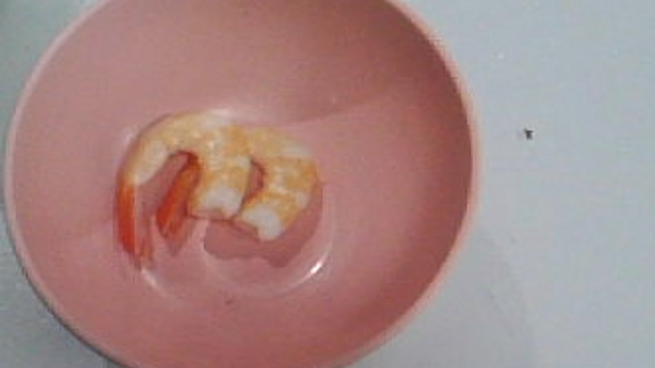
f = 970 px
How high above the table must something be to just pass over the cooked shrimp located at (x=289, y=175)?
~1.7cm
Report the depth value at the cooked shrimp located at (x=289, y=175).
~31.8cm
